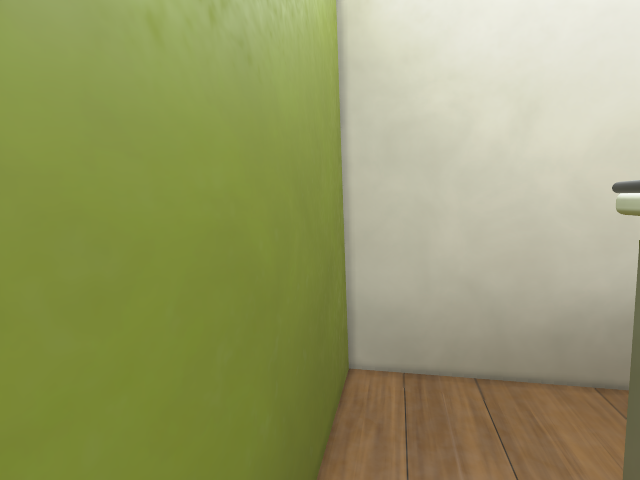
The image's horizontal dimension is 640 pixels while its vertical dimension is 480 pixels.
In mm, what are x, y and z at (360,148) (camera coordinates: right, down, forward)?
(165, -373, 1333)

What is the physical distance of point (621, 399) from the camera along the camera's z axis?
3.823ft

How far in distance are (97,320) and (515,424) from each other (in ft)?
4.148

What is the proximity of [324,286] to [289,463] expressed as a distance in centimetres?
47.0

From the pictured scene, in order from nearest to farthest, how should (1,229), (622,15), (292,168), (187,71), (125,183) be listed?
(1,229) < (125,183) < (187,71) < (292,168) < (622,15)

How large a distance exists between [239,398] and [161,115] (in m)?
0.383

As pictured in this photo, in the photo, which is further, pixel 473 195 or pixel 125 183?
pixel 473 195

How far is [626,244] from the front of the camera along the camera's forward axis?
116.1cm

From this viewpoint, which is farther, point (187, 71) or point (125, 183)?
point (187, 71)

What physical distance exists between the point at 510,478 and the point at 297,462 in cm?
58.5

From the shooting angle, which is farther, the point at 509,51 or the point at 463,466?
the point at 509,51

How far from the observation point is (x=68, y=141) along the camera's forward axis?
0.231 meters

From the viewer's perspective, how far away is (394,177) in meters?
1.317

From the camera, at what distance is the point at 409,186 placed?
130.7 cm

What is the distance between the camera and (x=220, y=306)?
42.4 cm

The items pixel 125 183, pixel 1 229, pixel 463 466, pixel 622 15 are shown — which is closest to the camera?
pixel 1 229

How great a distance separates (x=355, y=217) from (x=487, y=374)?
2.735 feet

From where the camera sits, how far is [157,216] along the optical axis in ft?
1.035

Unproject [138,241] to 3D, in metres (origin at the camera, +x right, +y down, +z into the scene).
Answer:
(-0.162, 0.001, 0.292)

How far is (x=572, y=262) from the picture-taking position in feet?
3.961

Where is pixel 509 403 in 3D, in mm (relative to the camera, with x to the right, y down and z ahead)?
(679, 586, 1170)

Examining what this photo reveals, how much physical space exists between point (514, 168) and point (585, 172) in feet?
0.754

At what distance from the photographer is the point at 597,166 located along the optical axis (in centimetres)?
115.3
